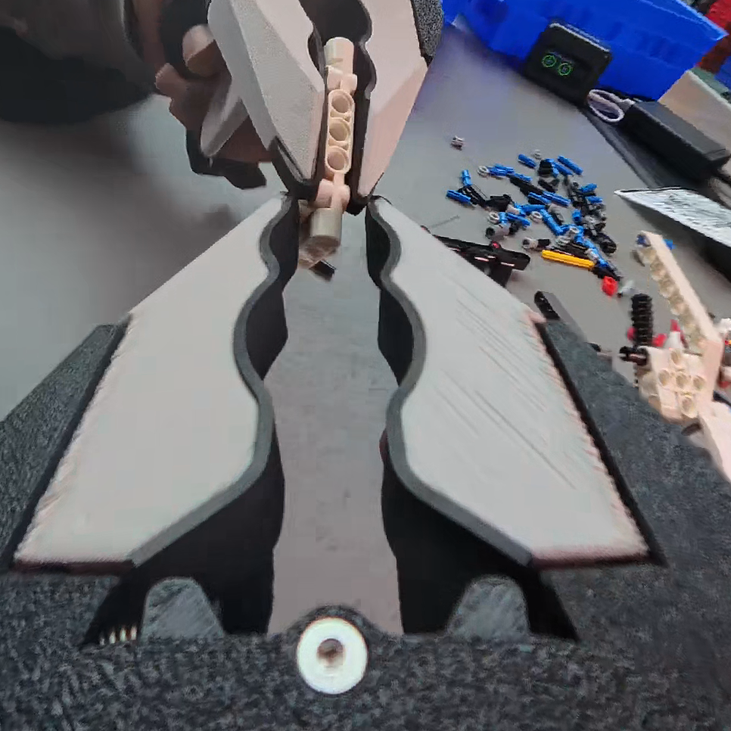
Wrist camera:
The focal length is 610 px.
The range from the camera to the point at (134, 94) is 316 millimetres.
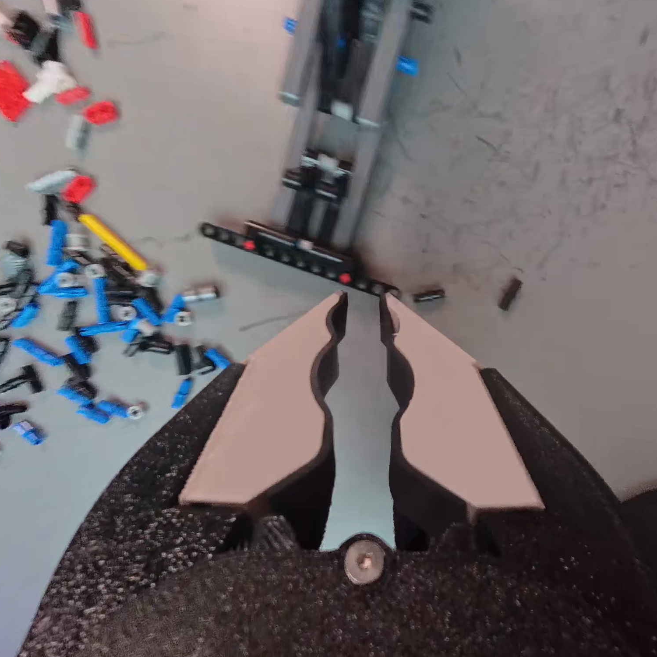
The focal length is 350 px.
The range from the camera to the point at (444, 107) is 169 millimetres.
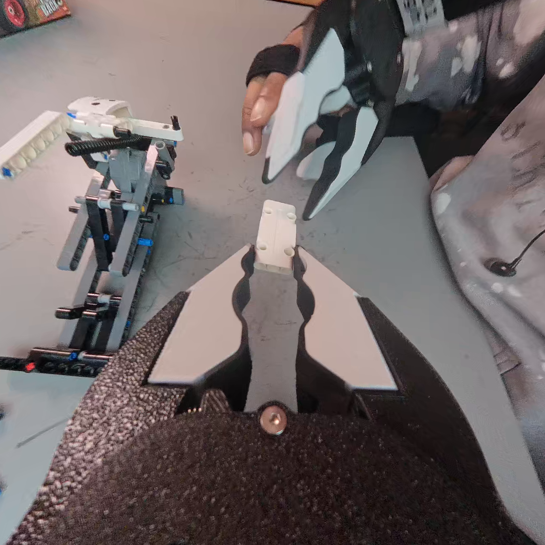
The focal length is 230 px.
The range from the camera to the point at (20, 186) is 212 millimetres.
